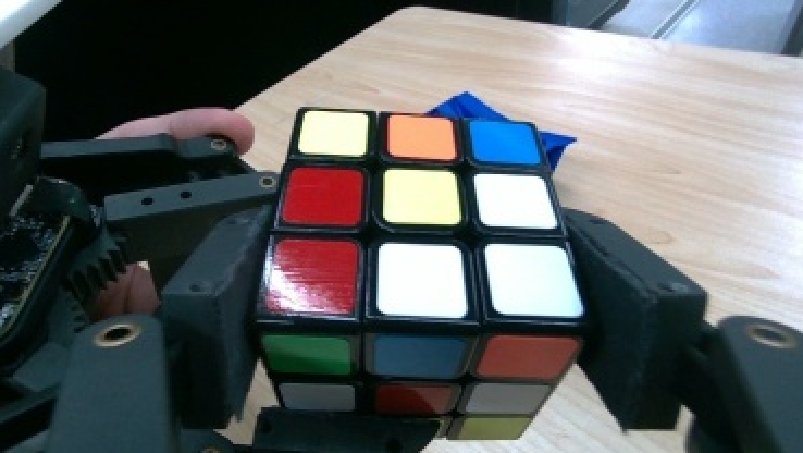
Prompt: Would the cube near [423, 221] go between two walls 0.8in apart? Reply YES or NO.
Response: NO

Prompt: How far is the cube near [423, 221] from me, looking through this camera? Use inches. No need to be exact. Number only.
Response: 3

